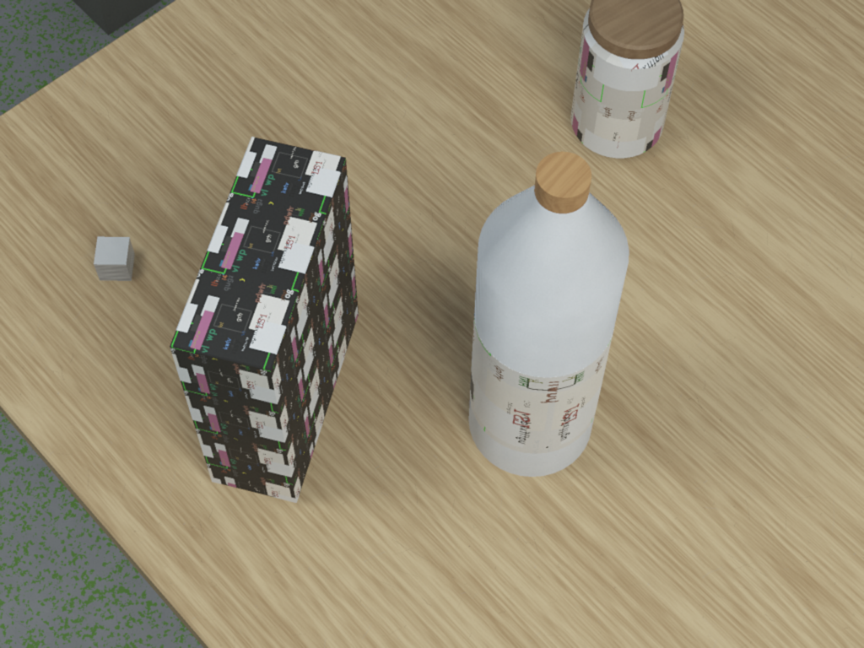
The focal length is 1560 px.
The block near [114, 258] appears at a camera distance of 1.15 metres.
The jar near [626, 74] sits 1.12 metres from the camera.
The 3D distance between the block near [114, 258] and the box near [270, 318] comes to 0.27 metres.
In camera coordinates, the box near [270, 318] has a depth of 0.92 metres.
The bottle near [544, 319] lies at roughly 0.89 metres from the camera.
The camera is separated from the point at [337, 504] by 1.08 metres.
